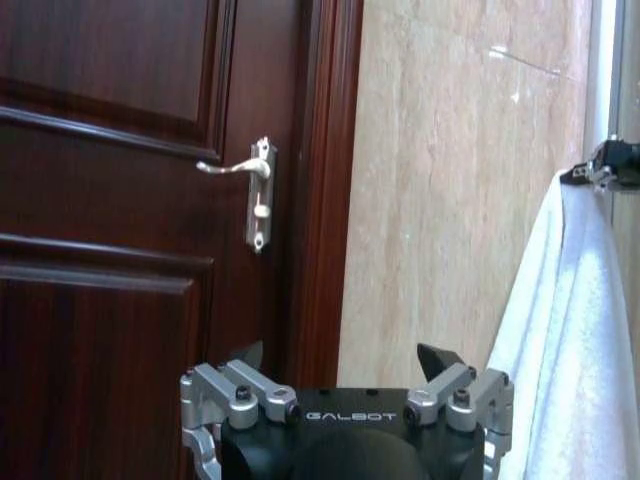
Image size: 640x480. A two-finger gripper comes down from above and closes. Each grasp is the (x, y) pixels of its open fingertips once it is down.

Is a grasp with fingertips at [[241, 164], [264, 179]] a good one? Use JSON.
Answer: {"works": false, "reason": "finger_hits_object"}

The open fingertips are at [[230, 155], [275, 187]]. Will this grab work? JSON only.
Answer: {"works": true}

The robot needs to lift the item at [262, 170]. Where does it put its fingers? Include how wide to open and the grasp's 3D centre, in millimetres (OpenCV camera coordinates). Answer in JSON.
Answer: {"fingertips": [[234, 158], [234, 185]], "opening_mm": 33, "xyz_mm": [-152, -93, 523]}

